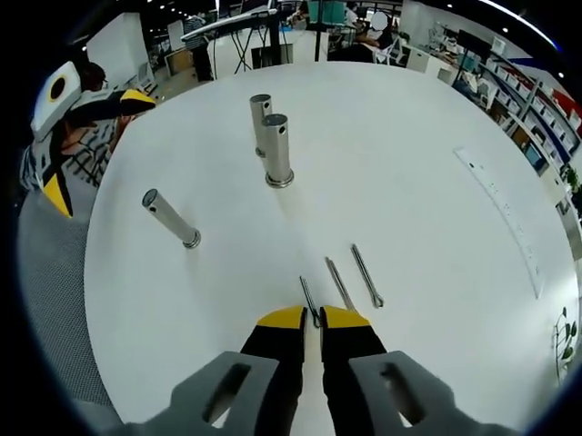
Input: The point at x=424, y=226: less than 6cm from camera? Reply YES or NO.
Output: NO.
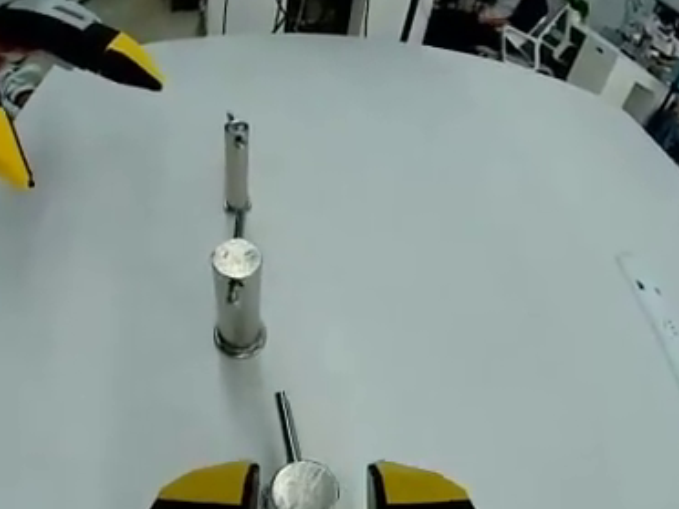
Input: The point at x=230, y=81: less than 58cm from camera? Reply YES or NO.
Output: YES.
